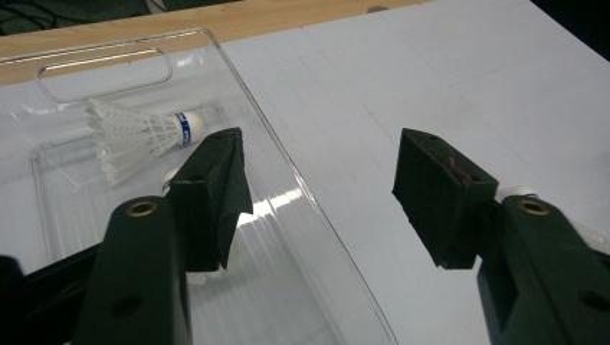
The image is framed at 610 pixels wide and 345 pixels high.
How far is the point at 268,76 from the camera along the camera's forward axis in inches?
12.98

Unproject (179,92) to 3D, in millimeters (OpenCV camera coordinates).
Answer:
(-122, -77, 300)

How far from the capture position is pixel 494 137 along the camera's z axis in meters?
0.337

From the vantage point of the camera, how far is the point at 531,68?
41.6 cm

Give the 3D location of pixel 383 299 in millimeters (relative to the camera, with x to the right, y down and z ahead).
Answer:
(57, 93, 229)

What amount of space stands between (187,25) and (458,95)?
1.107ft

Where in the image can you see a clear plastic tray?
(310, 209)

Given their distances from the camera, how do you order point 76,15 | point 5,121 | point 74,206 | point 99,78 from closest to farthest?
1. point 74,206
2. point 5,121
3. point 99,78
4. point 76,15

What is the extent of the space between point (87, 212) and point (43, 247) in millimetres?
33

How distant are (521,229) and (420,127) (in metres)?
0.277

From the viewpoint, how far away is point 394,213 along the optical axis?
0.268 metres

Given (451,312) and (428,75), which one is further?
(428,75)

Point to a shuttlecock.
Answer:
[138, 137]

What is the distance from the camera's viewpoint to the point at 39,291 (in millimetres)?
63

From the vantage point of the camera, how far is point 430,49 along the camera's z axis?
0.403 m

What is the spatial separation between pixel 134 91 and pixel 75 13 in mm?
1365

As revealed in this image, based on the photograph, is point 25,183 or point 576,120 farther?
point 576,120

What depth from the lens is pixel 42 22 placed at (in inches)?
47.40

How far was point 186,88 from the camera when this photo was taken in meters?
0.303
